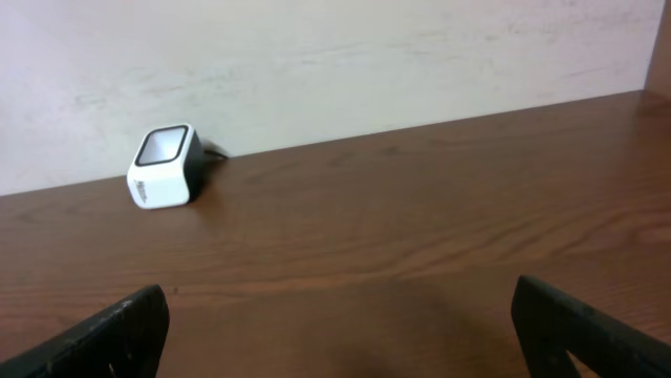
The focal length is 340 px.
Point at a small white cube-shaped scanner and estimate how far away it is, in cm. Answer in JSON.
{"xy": [164, 177], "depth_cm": 47.4}
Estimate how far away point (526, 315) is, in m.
0.089
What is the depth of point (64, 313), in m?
0.347
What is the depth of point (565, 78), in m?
0.567
